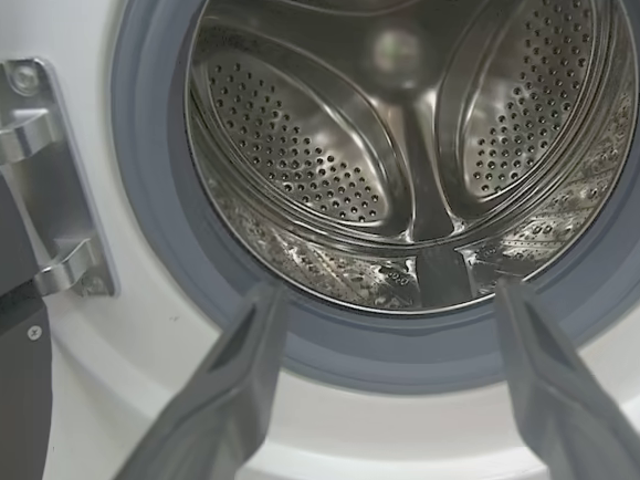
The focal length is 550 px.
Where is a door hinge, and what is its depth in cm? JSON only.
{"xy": [25, 147], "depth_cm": 27.1}
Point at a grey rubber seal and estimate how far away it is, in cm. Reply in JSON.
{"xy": [365, 352], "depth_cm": 39.9}
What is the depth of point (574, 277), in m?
0.398
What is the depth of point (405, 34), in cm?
64.0
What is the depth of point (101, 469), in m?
0.403
